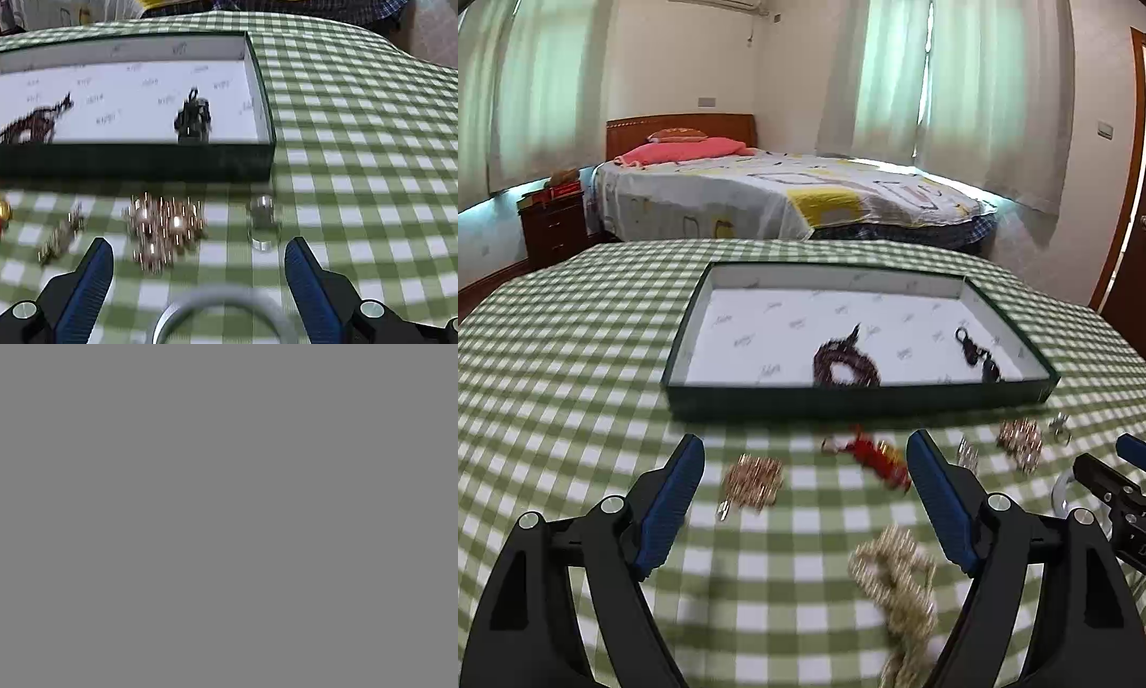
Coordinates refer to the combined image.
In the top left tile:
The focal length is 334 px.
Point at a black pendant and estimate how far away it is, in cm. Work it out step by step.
Pixel: (194, 118)
Edges: (177, 115), (210, 115)
Span in pixels = 210 − 177 = 33 px
Physical span ≈ 2.8 cm
Distance = focal length × physical span / span in pixels = 334 × 2.8 / 33 = 28.3 cm
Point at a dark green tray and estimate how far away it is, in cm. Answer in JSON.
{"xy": [92, 167], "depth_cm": 21.6}
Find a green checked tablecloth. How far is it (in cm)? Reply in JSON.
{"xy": [416, 191], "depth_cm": 20.9}
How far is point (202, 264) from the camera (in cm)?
17.5
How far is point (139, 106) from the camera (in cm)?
29.9
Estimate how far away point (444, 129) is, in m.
0.274
